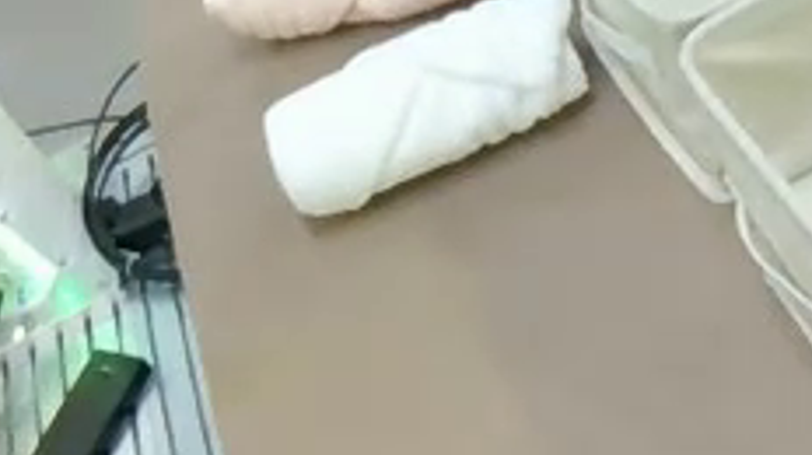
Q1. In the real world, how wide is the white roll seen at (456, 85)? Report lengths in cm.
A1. about 8.8 centimeters

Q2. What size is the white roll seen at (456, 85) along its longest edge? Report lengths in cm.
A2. about 20.5 centimeters

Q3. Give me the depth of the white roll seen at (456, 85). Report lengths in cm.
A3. about 79.2 centimeters

